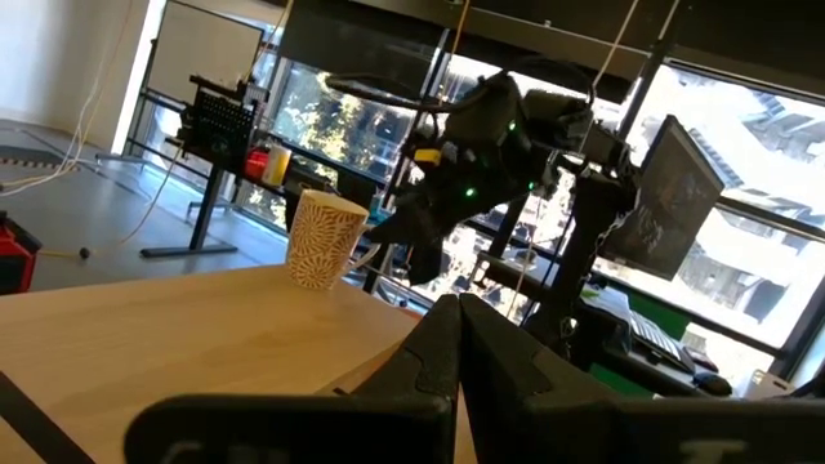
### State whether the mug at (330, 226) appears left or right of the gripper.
The mug at (330, 226)? left.

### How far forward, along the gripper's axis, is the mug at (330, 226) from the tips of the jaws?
358 mm from the fingertips.

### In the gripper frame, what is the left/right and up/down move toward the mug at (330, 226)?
It's 110 mm left and 98 mm down.

